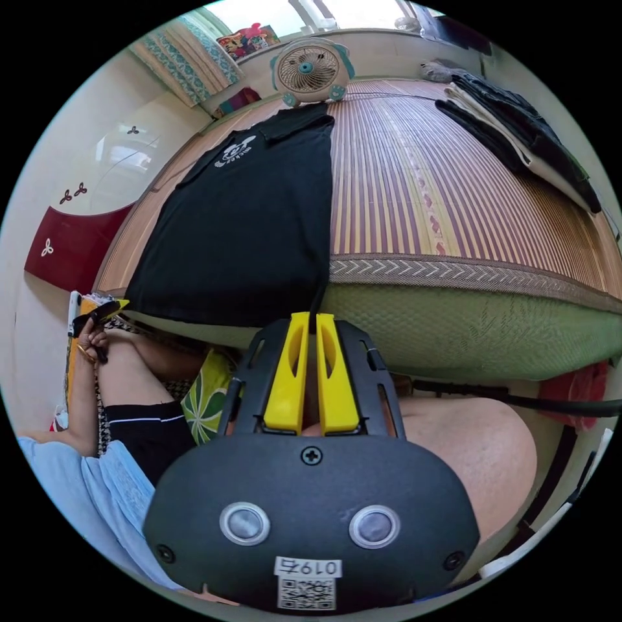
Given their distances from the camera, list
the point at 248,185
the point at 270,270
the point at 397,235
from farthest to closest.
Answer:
the point at 248,185
the point at 270,270
the point at 397,235

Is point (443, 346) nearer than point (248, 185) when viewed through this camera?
Yes

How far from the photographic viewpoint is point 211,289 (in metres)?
0.39

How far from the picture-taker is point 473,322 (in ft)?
0.71

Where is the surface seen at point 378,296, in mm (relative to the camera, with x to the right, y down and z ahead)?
(96, -28, 261)

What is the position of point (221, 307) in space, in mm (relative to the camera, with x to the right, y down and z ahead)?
(-209, -18, 386)

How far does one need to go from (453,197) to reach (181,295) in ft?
2.26

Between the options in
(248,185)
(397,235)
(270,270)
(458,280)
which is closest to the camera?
(458,280)

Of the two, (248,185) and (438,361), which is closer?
(438,361)

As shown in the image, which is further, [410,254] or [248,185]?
[248,185]

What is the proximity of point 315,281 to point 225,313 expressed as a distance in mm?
232

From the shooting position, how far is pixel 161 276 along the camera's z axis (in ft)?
1.62

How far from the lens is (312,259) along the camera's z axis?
292 millimetres

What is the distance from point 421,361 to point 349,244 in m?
0.25

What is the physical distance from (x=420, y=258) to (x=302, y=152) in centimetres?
45.8

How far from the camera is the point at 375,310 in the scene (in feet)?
0.89

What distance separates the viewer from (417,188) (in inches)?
10.41

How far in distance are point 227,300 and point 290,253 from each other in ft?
0.58

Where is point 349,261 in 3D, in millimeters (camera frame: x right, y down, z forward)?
(56, -83, 273)

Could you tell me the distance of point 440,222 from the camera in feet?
0.77

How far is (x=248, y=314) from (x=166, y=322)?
43.7cm

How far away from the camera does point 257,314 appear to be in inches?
13.97

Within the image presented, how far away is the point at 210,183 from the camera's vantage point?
1.723 feet
